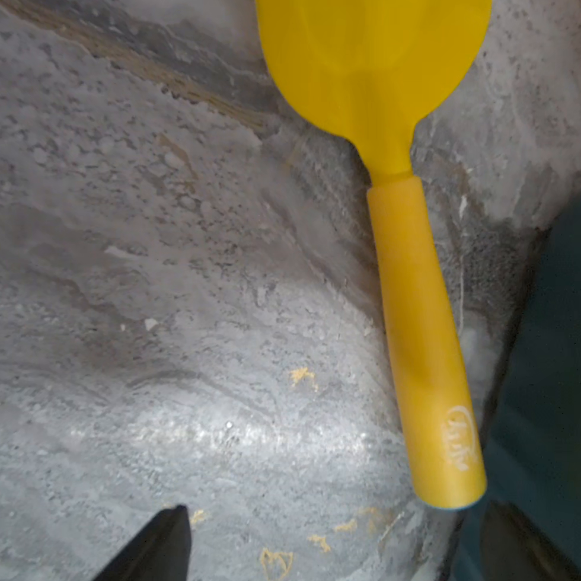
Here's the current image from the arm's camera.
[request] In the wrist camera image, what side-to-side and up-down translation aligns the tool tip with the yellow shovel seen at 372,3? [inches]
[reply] right: 0.4, up: 4.1
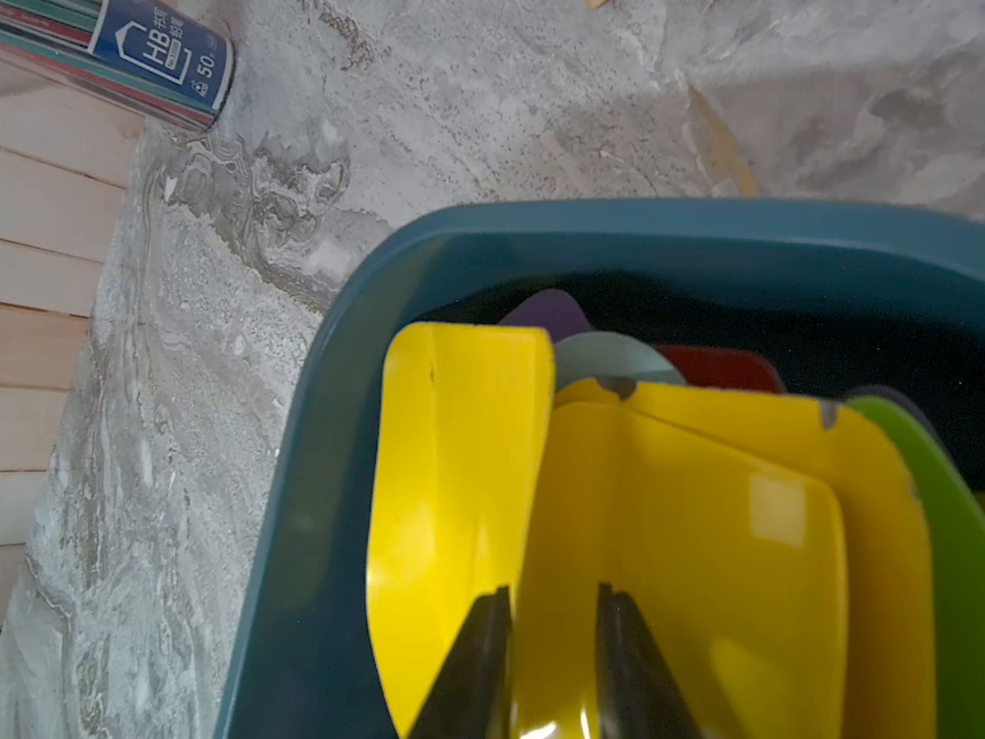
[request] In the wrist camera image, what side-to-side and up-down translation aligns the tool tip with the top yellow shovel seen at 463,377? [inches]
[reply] left: 0.7, up: 1.0
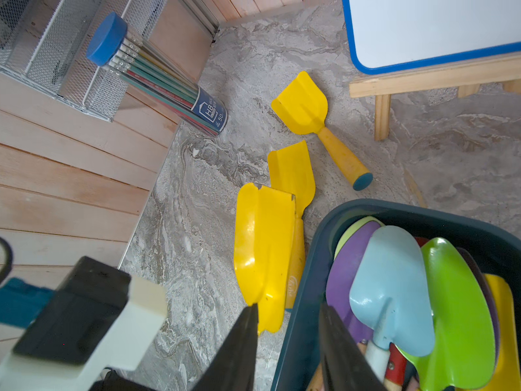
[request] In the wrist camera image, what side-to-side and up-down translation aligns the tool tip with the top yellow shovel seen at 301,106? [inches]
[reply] right: 0.6, up: 1.9
